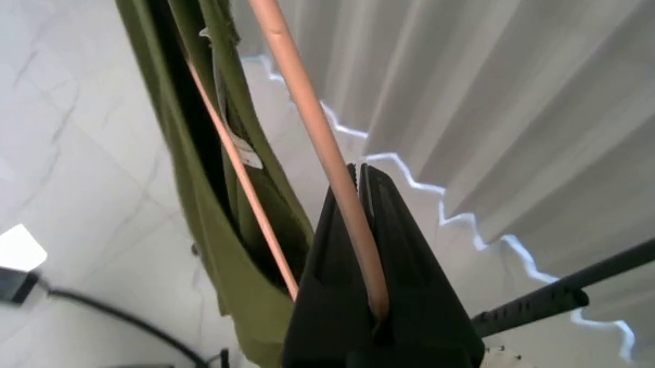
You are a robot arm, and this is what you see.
### From this vantage point, how far off is the surface at (543, 173)?
Approximately 3.5 ft

### Which sits in front relative to the camera, the surface at (28, 279) or the surface at (81, 138)?
The surface at (28, 279)

### Give the depth of the surface at (533, 280) relative to the camera.
Approximately 4.3 ft

